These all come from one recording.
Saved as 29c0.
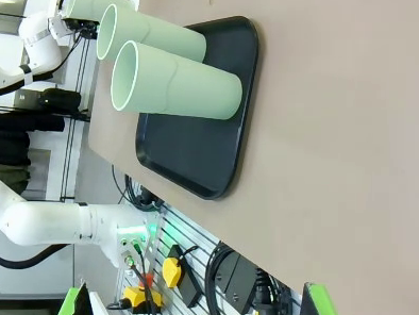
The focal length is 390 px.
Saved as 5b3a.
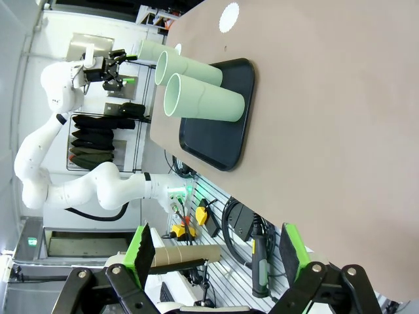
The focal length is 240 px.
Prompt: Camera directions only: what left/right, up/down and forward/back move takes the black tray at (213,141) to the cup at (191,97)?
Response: left by 1.7 inches, then up by 2.5 inches, then back by 7.4 inches

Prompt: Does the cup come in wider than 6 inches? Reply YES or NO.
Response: NO

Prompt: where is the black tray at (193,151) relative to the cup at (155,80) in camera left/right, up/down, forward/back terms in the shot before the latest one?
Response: right by 1.8 inches, then down by 2.6 inches, then forward by 7.1 inches

